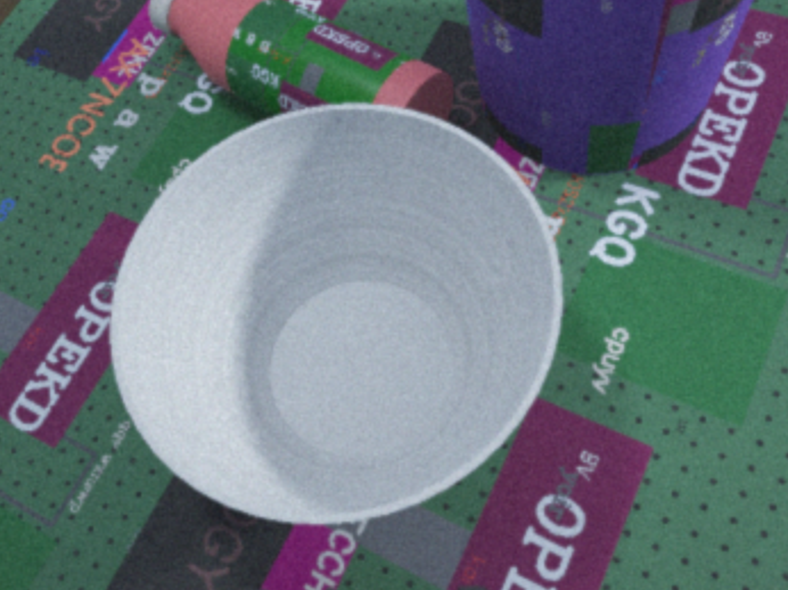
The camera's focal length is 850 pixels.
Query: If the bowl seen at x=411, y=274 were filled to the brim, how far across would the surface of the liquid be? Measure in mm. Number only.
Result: 156
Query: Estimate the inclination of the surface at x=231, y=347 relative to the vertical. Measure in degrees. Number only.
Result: 32
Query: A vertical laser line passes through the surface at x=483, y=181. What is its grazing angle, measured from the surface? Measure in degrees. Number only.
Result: 16
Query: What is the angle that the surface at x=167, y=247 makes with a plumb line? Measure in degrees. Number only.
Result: 18
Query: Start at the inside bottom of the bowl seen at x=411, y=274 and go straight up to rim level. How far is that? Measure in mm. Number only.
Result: 78
